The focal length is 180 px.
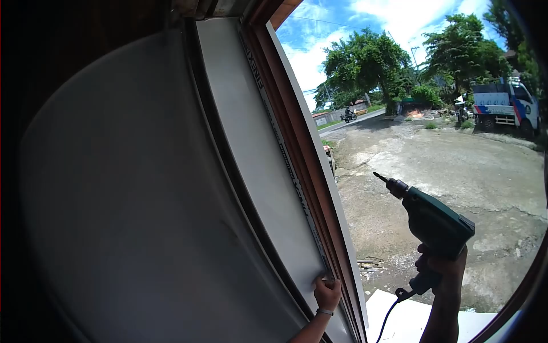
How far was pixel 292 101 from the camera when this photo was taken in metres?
0.422

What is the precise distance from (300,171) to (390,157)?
17.993ft

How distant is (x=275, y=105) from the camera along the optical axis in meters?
0.402

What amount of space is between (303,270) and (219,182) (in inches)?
13.67

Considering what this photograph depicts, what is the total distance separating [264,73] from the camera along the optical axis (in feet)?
1.282

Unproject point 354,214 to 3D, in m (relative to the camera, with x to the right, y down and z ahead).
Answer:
(1.189, 0.838, 3.010)

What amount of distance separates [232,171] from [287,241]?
0.787 feet

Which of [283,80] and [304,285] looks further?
[304,285]

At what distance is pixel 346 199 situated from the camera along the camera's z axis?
3.664 m

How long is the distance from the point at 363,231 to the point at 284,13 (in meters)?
2.842

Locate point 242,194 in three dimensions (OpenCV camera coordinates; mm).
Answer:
(-99, 54, 358)

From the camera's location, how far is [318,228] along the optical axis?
17.65 inches

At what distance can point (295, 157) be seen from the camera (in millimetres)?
424

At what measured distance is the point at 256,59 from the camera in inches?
15.01

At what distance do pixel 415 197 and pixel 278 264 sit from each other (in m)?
0.333

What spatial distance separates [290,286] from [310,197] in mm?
250

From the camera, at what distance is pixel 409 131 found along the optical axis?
6014 millimetres

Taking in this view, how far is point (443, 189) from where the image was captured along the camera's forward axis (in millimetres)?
2339

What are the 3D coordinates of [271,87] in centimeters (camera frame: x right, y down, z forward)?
(-4.6, -19.8, 39.8)
